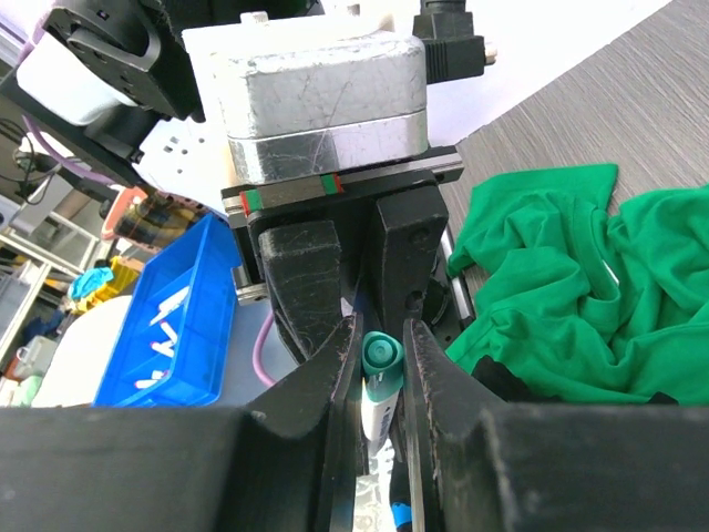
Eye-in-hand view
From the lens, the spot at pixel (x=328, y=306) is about 157 mm away.
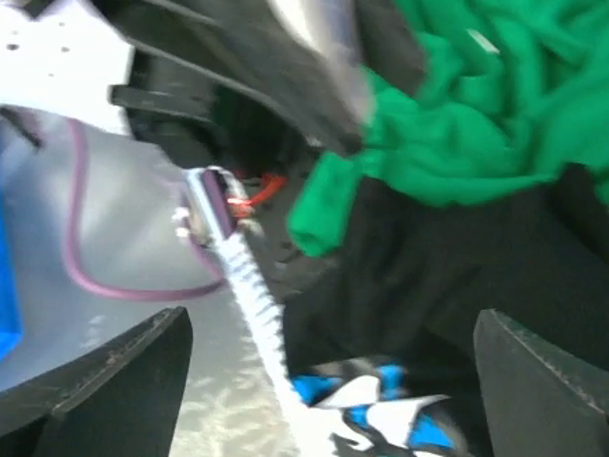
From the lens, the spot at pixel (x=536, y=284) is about 280 mm away.
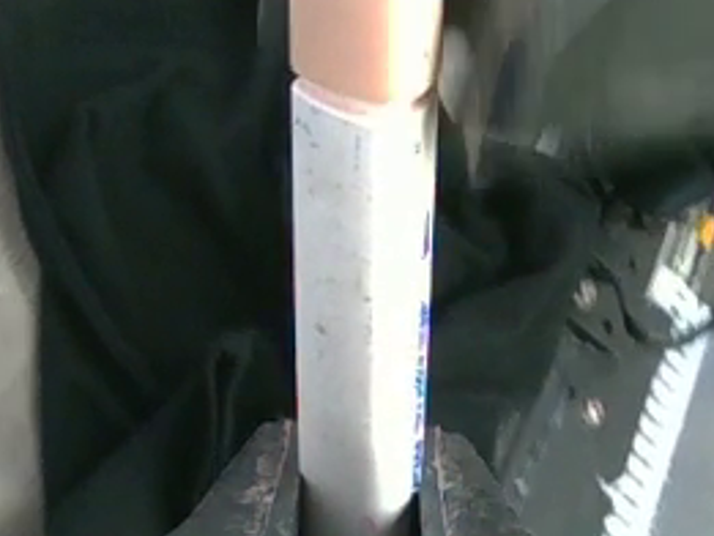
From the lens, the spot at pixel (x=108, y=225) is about 416 mm away.
